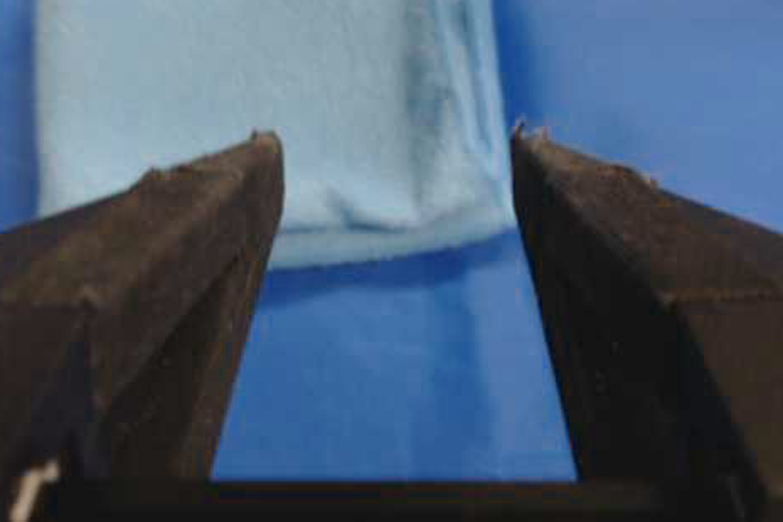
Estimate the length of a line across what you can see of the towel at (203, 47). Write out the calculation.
Actual span ≈ 15.2 cm
Edge pixels: (36, 64), (490, 19)
Apparent span = √((490 − 36)² + (64 − 19)²) = 456 px
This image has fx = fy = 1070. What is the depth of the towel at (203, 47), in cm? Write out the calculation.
Depth = focal length × actual span / apparent span = 1070 × 15.2 / 456 = 35.7 cm
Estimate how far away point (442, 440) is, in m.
0.301
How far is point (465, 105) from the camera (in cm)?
33.9
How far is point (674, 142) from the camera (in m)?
0.336
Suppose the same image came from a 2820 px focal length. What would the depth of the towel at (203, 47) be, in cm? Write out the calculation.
Depth = focal length × actual span / apparent span = 2820 × 15.2 / 456 = 94.0 cm
